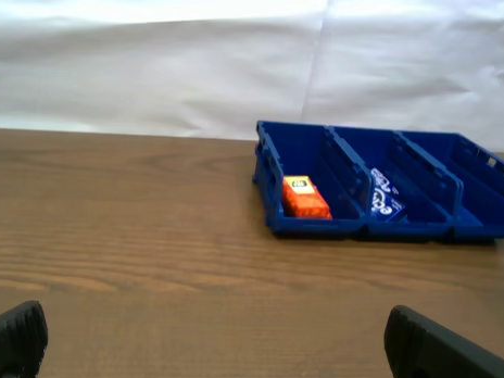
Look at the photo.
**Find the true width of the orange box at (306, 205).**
approx. 1.7 inches

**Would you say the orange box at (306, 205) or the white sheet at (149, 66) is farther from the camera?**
the white sheet

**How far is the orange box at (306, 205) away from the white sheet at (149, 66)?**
approx. 13.2 inches

